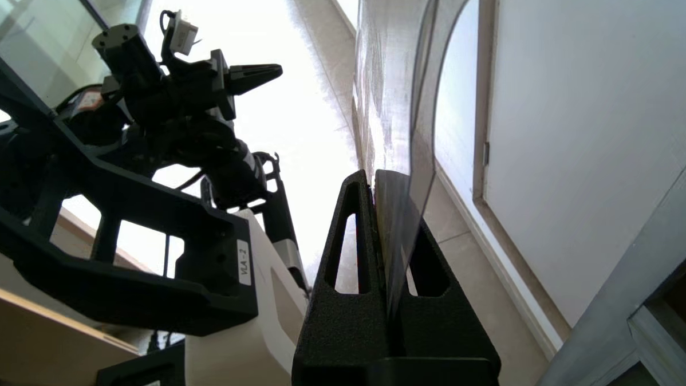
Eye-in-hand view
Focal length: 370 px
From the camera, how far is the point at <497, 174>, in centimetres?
about 114.4 centimetres
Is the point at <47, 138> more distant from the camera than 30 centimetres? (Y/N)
N
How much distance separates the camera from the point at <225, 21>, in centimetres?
about 318.4 centimetres
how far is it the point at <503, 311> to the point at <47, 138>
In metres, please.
about 1.372 metres
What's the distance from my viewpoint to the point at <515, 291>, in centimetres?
about 124.0 centimetres
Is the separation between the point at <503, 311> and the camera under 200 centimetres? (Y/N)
Y
